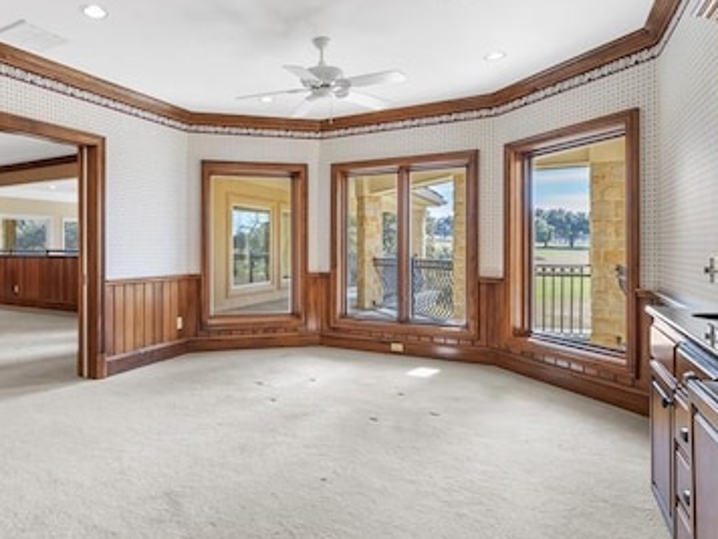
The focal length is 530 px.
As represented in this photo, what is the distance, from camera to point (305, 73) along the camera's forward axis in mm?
3829

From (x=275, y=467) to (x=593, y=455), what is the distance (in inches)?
70.7

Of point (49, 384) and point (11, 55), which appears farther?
point (49, 384)

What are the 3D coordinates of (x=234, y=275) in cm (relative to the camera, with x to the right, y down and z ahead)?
(-211, 10, 859)

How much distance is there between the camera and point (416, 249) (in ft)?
21.1

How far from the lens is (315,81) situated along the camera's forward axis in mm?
3953

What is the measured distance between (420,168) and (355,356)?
2.15 meters

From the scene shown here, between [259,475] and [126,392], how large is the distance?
1.86 m

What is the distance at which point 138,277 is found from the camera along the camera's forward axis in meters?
4.90

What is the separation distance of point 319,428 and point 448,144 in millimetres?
3451

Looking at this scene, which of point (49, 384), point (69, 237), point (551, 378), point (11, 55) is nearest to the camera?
point (11, 55)

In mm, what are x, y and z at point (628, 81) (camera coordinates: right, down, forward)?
(1922, -1404, 4338)

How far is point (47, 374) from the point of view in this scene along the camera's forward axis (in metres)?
4.44

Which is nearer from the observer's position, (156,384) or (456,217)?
(156,384)

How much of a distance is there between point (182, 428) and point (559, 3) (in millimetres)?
3549

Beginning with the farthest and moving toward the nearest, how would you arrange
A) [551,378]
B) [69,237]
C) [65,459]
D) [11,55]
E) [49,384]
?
[69,237], [551,378], [49,384], [11,55], [65,459]

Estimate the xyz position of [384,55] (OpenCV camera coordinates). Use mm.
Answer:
(160, -1661, 4140)

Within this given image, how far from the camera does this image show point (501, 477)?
2951mm

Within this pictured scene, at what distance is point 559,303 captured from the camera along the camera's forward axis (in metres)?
6.22

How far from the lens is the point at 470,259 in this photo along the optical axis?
5.70m

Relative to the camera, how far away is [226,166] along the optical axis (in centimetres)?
576

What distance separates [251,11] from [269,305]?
6.50 m

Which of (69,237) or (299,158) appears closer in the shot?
(299,158)
